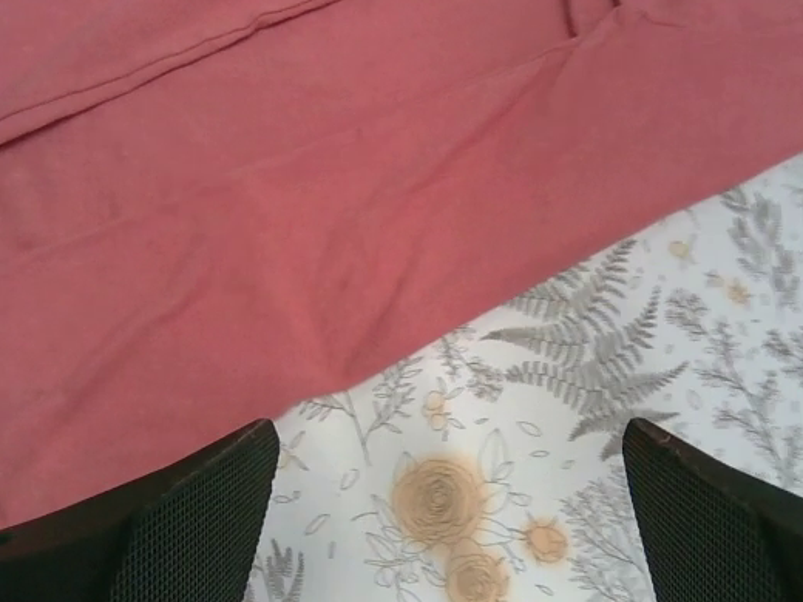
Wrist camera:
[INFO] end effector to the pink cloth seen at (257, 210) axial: 163 mm
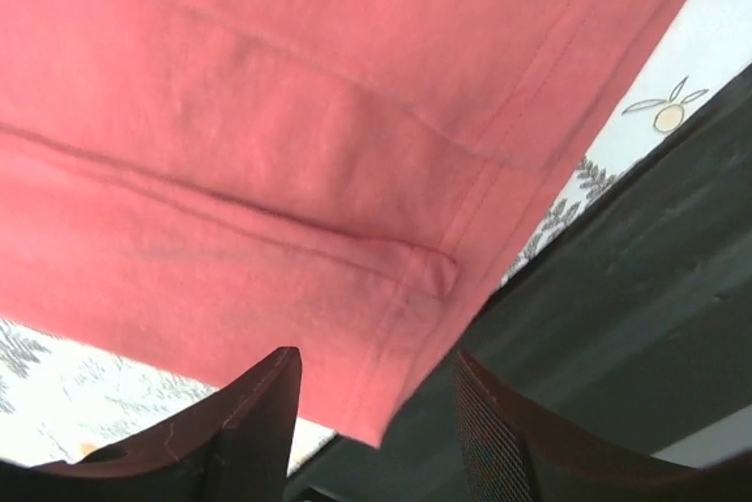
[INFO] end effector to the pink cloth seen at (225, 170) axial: 69 mm
